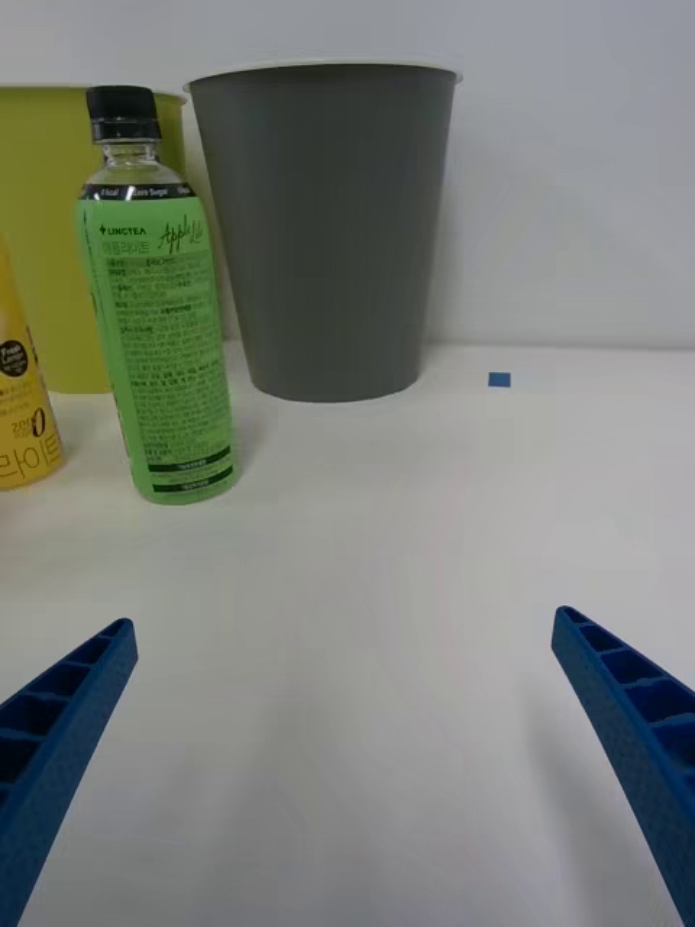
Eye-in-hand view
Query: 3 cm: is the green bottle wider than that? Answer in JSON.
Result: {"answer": true}
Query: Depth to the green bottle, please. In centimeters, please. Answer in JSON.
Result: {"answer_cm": 27.5}
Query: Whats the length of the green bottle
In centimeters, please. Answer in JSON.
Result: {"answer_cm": 20.6}
